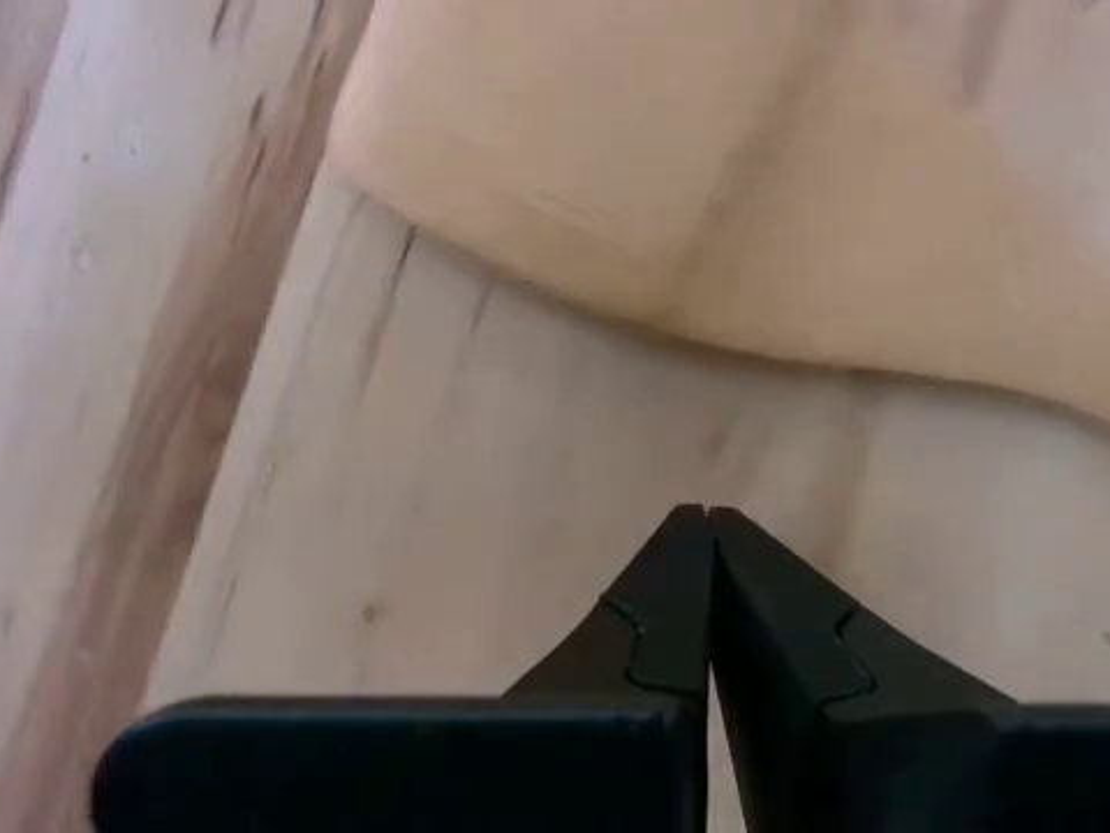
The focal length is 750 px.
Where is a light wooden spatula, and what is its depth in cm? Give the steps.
Location: (704, 160)
Opposite edges: (842, 365), (934, 78)
Size in pixels = √((934 − 842)² + (365 − 78)²) = 301 px
Actual size ≈ 4.9 cm
Distance from the camera = focal length × actual size / size in pixels = 750 × 4.9 / 301 = 12.2 cm
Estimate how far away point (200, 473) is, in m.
0.12
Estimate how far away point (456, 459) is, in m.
0.12
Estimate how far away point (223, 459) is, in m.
0.12
